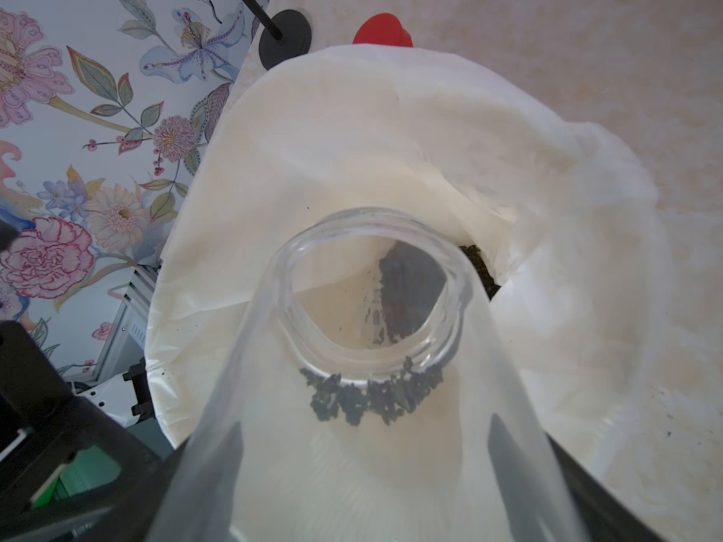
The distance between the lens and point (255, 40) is 23.8 in.
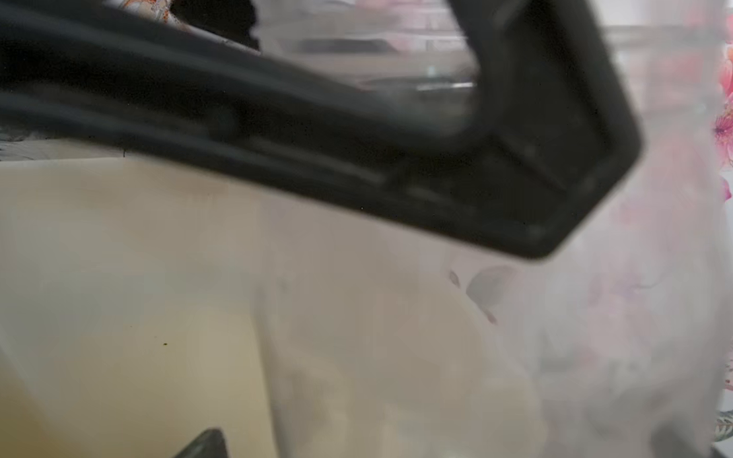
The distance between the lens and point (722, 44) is 15.2 in.
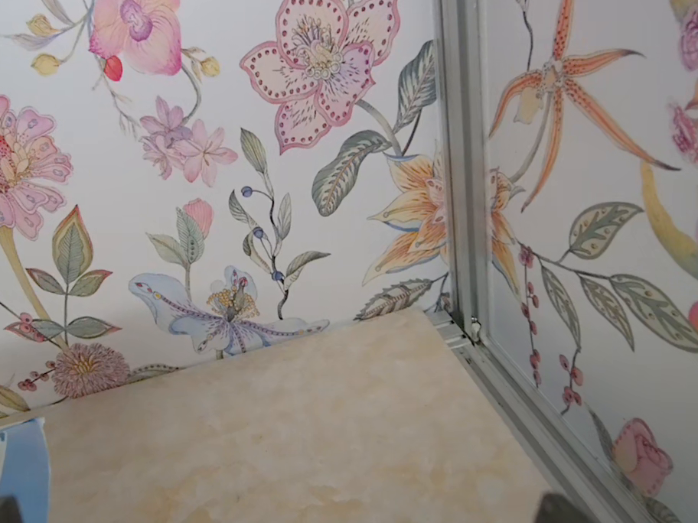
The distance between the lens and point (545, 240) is 20.4 in.
